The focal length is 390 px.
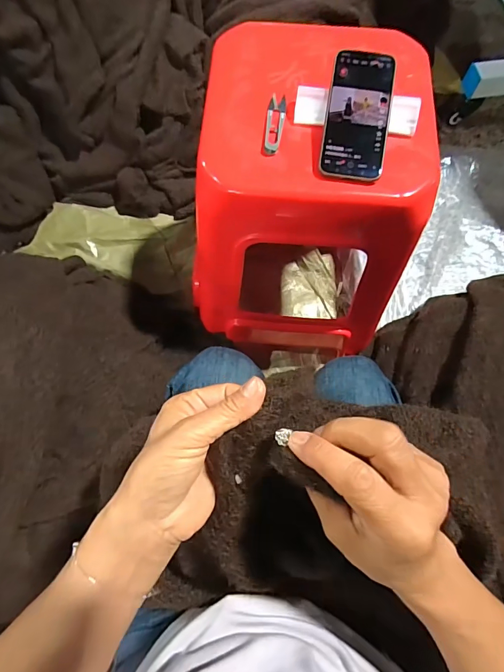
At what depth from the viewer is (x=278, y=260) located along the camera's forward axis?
984 mm

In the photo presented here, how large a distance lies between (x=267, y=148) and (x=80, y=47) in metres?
0.658

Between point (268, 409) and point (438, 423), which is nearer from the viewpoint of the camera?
point (268, 409)

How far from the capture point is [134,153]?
3.180ft

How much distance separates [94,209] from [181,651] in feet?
3.306

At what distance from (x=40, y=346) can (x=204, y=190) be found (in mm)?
345

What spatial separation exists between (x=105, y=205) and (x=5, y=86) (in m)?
0.328

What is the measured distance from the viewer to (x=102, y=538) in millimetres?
247

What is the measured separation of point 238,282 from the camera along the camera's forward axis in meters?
0.638

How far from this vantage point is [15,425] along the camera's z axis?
551mm

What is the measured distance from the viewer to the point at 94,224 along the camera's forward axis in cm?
103.5

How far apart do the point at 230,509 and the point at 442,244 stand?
3.218ft

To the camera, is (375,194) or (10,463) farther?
(10,463)

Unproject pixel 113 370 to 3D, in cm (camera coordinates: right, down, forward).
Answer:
(-24.6, 6.2, 69.9)

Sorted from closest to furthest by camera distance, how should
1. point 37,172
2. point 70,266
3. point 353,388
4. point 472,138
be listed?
1. point 353,388
2. point 70,266
3. point 37,172
4. point 472,138

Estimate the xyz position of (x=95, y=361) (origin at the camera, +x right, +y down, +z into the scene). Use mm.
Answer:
(-273, 45, 684)

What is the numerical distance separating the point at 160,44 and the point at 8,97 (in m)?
0.388

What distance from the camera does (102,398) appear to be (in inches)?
26.47

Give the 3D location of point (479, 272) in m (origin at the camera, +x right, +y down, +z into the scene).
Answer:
(0.590, -0.165, 1.019)

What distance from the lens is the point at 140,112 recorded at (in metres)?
0.914

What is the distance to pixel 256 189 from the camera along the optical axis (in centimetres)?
49.5

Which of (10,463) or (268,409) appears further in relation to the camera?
(10,463)

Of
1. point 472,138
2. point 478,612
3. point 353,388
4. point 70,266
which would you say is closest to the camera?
point 478,612
